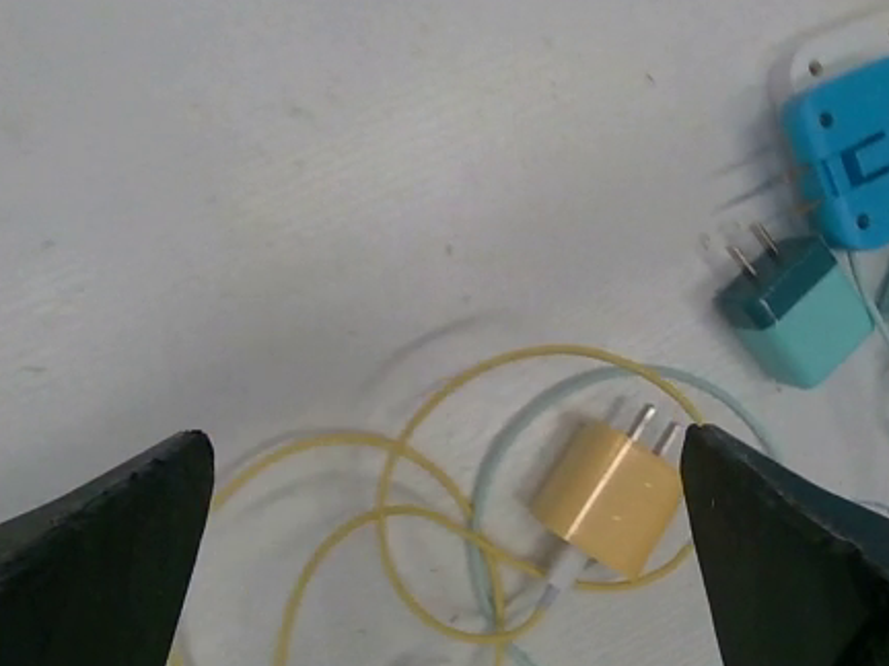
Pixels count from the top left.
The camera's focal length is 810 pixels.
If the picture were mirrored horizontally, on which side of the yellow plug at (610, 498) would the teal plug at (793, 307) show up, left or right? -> Left
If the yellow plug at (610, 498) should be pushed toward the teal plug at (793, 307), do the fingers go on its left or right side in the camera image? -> Left
